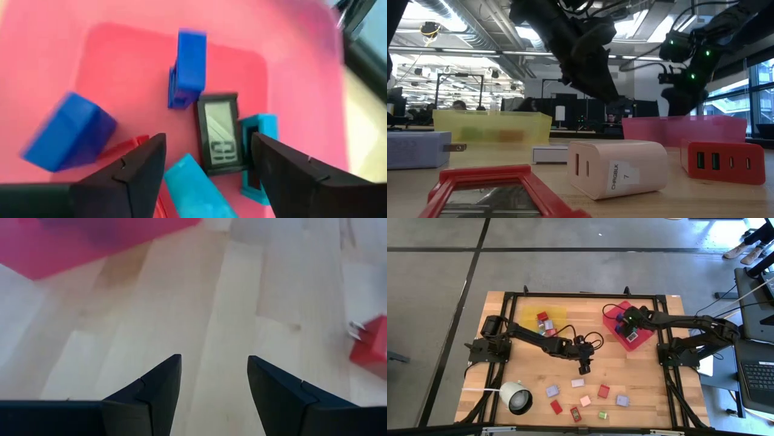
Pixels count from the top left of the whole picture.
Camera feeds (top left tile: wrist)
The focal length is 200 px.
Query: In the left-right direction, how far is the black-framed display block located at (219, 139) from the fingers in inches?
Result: 0.4 right
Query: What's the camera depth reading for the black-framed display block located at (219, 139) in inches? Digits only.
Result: 6.0
